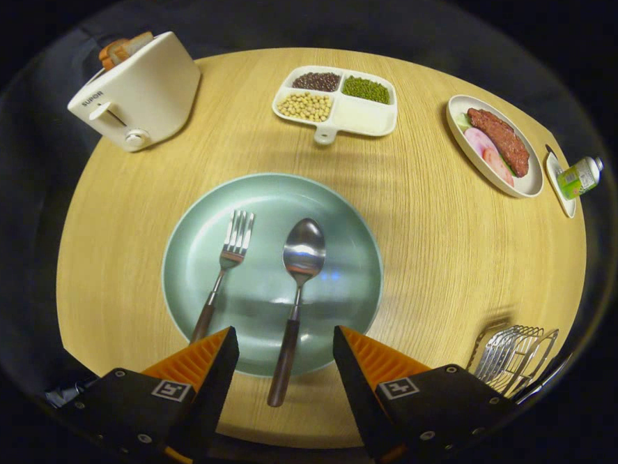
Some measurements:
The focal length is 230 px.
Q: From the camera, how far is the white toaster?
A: 16.0 cm.
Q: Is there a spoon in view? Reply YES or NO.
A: YES.
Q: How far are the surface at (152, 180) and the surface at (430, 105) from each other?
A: 44.5 cm.
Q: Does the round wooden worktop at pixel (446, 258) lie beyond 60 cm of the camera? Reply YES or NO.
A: NO.
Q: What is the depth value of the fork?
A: 21.9 cm.
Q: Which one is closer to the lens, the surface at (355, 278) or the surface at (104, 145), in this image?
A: The surface at (355, 278).
